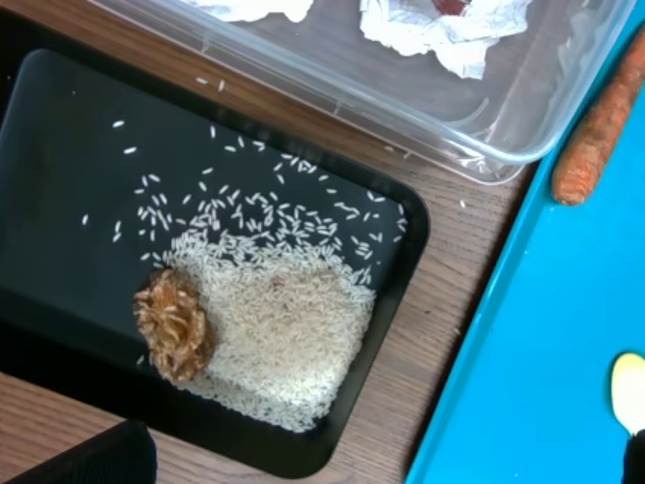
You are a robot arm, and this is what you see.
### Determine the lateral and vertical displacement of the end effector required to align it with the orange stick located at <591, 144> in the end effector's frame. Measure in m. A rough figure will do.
Right 0.11 metres, up 0.02 metres.

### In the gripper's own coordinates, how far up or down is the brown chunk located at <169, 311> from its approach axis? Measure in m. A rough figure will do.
Down 0.08 metres.

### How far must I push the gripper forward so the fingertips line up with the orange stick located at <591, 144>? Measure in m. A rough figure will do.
0.21 metres.

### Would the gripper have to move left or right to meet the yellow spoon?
Right.

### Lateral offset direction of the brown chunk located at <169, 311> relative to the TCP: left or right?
Left.

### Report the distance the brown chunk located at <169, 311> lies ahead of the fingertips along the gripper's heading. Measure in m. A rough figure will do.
0.18 metres.

